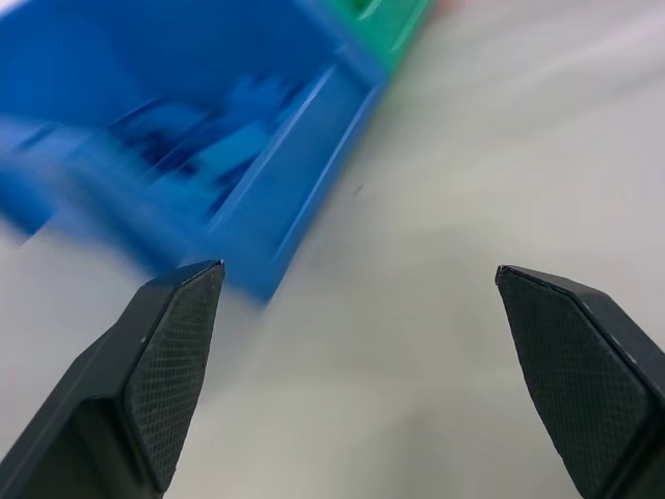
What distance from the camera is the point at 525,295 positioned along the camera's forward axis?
8.8 cm

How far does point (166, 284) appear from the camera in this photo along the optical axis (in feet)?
0.25

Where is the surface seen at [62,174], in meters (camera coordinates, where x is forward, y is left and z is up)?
(0.119, 0.079, 0.023)

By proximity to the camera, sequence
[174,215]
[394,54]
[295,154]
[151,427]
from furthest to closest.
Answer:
1. [394,54]
2. [295,154]
3. [174,215]
4. [151,427]

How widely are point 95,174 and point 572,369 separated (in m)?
0.12

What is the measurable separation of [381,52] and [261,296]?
0.413 ft

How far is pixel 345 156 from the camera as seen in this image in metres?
0.17

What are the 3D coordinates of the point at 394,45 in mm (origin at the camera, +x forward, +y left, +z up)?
(199, -31, 101)

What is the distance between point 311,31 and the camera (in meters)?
0.17

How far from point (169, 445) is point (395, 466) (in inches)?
2.44

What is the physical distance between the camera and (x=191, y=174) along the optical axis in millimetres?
195

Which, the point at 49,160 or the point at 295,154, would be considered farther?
the point at 295,154

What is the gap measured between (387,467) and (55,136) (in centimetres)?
13.1

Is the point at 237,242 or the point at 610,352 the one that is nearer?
the point at 610,352

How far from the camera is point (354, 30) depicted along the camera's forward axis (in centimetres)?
17.2

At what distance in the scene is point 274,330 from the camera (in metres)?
0.15

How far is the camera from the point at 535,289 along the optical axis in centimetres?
8.4

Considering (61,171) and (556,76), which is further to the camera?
(556,76)

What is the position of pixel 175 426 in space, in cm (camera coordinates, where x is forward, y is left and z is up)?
(7.0, 2.7, -3.0)

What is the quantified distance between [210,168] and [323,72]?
70mm

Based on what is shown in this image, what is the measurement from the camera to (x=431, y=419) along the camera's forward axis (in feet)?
0.36

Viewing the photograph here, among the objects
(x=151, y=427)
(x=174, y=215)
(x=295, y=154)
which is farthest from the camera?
(x=295, y=154)

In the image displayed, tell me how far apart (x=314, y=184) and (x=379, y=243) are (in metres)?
0.04
